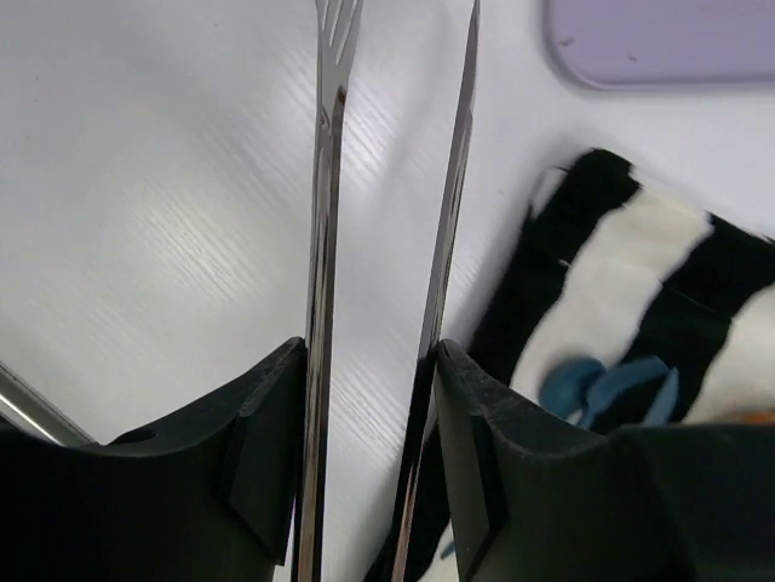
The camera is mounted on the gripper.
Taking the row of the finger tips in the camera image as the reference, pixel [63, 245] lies above it.
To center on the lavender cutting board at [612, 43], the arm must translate right.
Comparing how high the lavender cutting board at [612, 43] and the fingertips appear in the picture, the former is higher.
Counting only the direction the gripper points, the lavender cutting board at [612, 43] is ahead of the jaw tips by 7 in.
